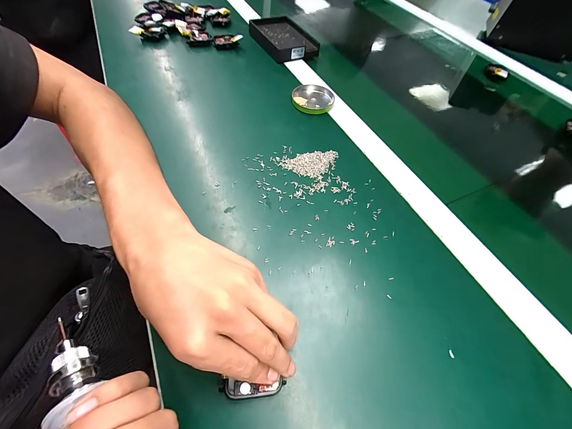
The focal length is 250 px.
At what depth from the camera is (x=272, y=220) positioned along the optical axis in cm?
27.5

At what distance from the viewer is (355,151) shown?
34.0cm

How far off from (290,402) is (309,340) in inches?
1.78

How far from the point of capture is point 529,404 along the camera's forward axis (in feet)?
0.64

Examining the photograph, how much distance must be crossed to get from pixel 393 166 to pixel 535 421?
26.7cm

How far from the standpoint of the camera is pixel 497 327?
0.23 meters

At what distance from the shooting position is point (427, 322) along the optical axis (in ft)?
0.74

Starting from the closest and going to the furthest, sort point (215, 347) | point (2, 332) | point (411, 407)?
point (215, 347), point (411, 407), point (2, 332)

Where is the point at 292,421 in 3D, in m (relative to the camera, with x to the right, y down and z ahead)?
(0.005, 0.152, 0.184)

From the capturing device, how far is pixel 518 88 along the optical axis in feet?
1.93

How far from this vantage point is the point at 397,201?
30.0 centimetres

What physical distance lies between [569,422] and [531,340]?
5.7 centimetres

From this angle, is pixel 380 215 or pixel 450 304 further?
pixel 380 215

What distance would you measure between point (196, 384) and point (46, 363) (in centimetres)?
16.0

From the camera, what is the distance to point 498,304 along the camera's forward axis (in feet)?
0.78

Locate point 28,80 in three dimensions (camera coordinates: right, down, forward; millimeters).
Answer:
(-229, -119, 224)

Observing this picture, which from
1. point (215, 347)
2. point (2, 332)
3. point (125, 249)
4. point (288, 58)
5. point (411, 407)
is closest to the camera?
point (215, 347)

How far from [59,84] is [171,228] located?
0.664ft

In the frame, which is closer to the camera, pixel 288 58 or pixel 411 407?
pixel 411 407

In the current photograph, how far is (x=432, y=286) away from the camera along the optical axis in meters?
0.24

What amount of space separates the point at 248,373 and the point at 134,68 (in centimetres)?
110.5

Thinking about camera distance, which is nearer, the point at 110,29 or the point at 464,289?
the point at 464,289

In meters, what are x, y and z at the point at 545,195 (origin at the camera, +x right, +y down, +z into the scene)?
(0.878, -0.065, 0.853)
